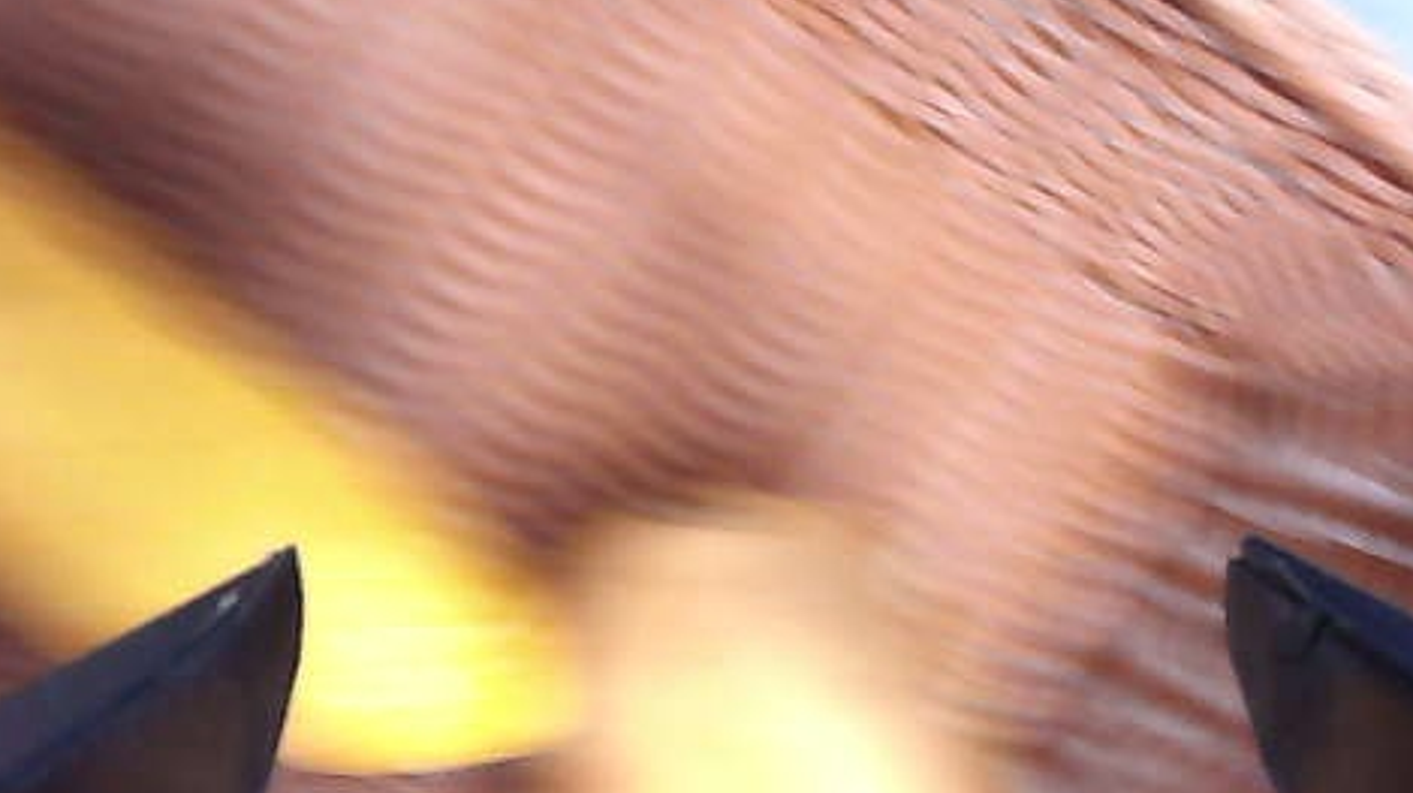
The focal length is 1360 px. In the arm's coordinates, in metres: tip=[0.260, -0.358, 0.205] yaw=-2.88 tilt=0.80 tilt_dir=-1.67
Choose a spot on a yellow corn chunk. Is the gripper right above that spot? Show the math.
Yellow corn chunk: at (55, 465)
Where the gripper would land: (574, 693)
Error right in the image ≈ -0.076 m
Error up in the image ≈ 0.029 m
Image right, in the arm's axes = (cos(yaw), sin(yaw)) = (cos(-2.88), sin(-2.88)) = (-0.966, -0.259)
Image up, in the arm's axes = (-sin(yaw), cos(yaw)) = (0.259, -0.966)
Move = error right · image right + error up · image up = -0.076 · (-0.966, -0.259) + 0.029 · (0.259, -0.966) = (0.081, -0.008) m
Goal = tip + move = (0.260, -0.358) + (0.081, -0.008) = (0.341, -0.366) m
Length of the move = √(0.081² + (-0.008)²) = 0.081 m
Lined up (within 0.02 m)? 0.081 ≥ 0.02, so no
